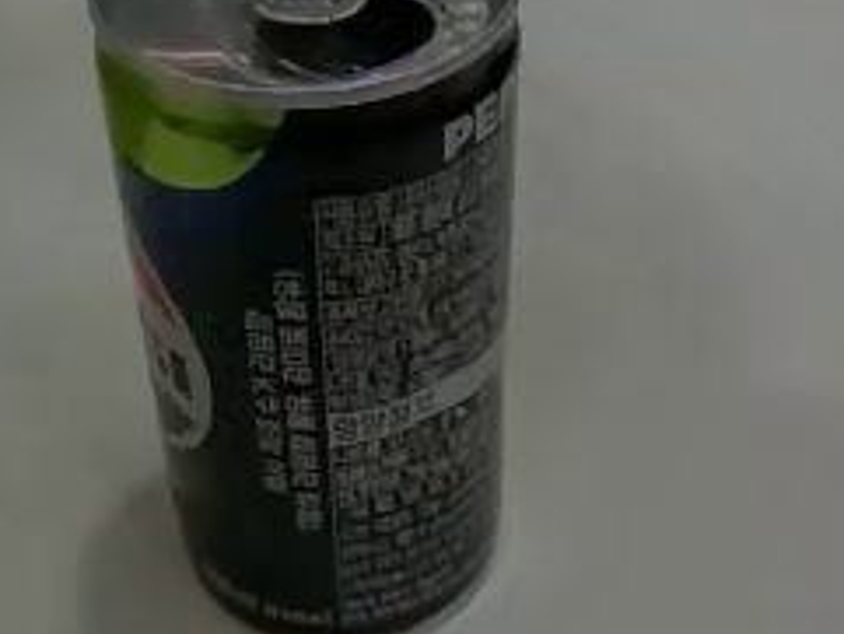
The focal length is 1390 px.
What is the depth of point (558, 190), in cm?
30.1
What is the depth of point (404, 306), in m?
0.171
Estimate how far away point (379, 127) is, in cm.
15.5
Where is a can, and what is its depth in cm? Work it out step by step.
Pixel: (313, 271)
Edge pixels: (131, 262), (509, 262)
Size in pixels = 509 - 131 = 378 px
True size ≈ 4.9 cm
Distance = focal length * true size / size in pixels = 1390 * 4.9 / 378 = 18.0 cm
